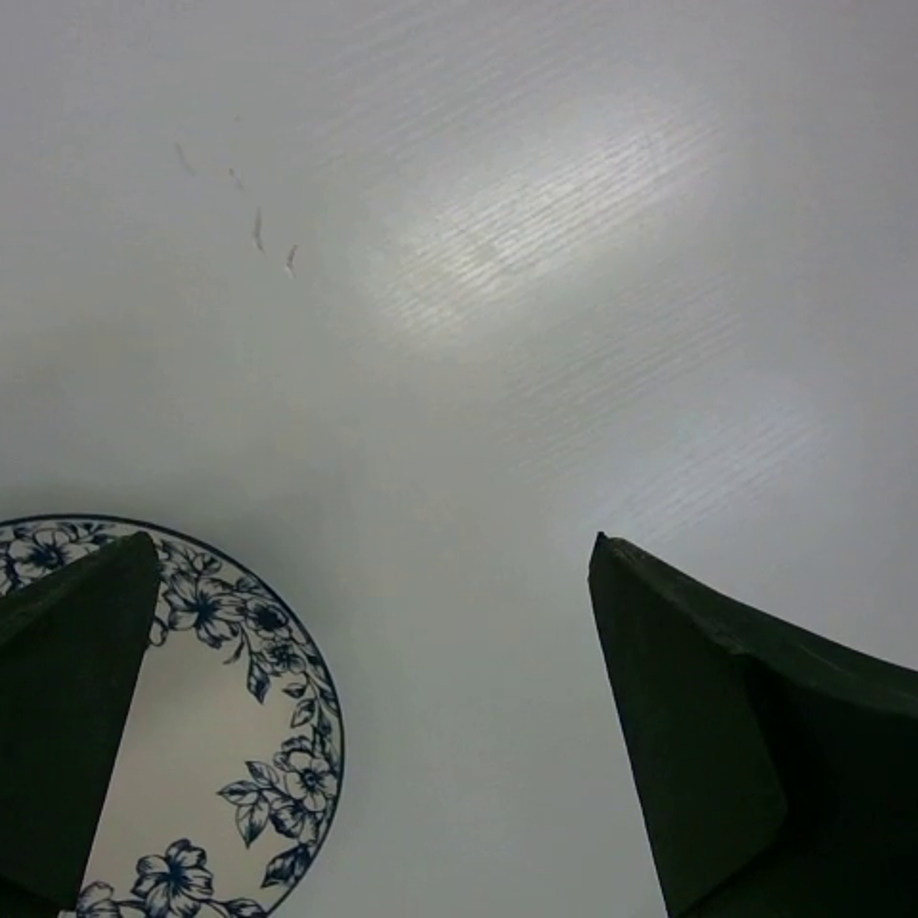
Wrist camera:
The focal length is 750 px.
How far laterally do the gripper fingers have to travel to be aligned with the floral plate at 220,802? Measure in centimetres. left by 7.7 cm
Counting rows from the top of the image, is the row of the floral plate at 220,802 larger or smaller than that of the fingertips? larger
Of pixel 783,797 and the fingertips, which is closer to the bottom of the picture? pixel 783,797
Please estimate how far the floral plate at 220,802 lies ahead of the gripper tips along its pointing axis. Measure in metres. ~0.018 m
